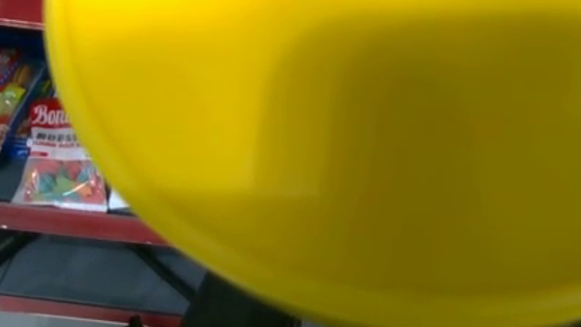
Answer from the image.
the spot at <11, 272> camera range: 105.4cm
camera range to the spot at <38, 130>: 70.4cm
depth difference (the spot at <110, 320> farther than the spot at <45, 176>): 35.7cm
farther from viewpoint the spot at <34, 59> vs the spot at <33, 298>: the spot at <33, 298>
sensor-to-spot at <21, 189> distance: 69.3cm
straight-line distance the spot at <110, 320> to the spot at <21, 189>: 46.4cm
